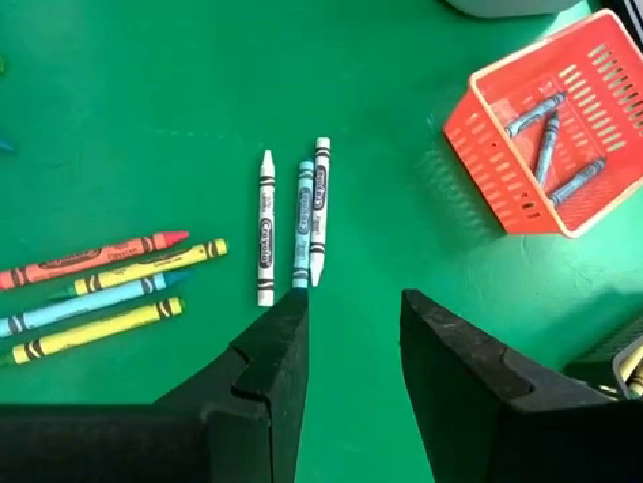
(1) depth check: the point at (617, 343) vs the point at (65, 271), which is farther
Solution: The point at (617, 343)
(2) How far off is the point at (248, 202) from whoever took this picture, in centimetres?
Solution: 26.0 centimeters
(3) From where the camera sits, does the point at (288, 385) lie nearer than the point at (139, 211)? True or false?
Solution: True
(4) Does the point at (401, 218) lie beyond 47 centimeters of the camera? True or false?
Solution: False
(5) I want to know how far the point at (65, 271) is from the point at (401, 218). I need it in centimetres.
Solution: 19.4 centimeters
